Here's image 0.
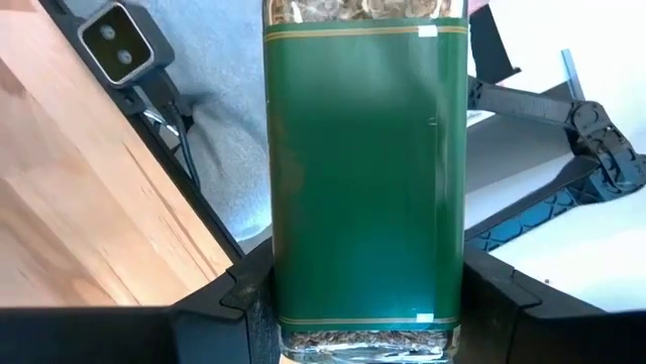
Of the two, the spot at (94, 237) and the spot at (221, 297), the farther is the spot at (94, 237).
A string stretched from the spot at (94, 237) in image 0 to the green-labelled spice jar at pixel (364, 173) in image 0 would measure 20.5 centimeters.
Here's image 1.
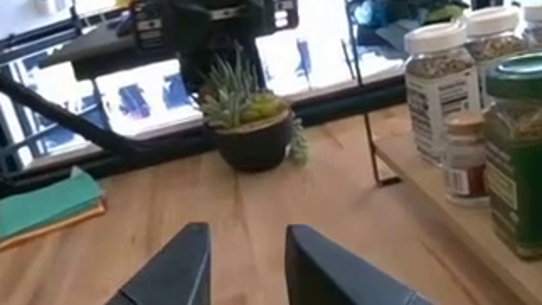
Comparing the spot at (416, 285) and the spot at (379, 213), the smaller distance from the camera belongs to the spot at (416, 285).
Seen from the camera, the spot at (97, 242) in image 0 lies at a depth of 20.1 centimeters.
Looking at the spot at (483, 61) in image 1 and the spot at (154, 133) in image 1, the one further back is the spot at (154, 133) in image 1.
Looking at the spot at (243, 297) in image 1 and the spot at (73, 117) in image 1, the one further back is the spot at (73, 117) in image 1.
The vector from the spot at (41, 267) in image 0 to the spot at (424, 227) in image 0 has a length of 20.1 centimeters.
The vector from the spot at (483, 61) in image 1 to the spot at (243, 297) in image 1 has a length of 25.8 centimeters.
